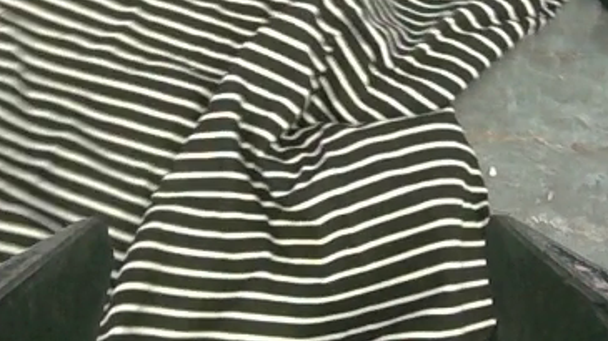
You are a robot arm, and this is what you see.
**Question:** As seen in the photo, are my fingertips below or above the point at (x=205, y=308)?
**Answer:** above

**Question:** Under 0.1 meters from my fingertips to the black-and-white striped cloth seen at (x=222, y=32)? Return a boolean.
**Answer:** false

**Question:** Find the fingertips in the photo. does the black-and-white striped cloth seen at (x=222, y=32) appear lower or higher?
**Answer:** higher

